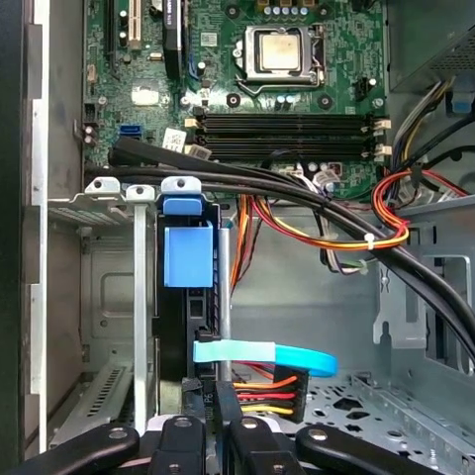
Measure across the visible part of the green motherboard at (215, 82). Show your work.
True size ≈ 24.2 cm
Endpoints: (85, 82), (383, 82)
Size in the image = 383 − 85 = 298 px
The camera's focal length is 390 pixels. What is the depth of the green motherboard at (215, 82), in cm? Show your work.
Distance = focal length × true size / size in the image = 390 × 24.2 / 298 = 31.7 cm
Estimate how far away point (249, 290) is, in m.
0.326
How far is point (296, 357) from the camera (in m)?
0.167
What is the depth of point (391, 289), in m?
0.269
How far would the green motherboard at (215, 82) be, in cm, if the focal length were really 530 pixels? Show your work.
Distance = focal length × true size / size in the image = 530 × 24.2 / 298 = 43.0 cm
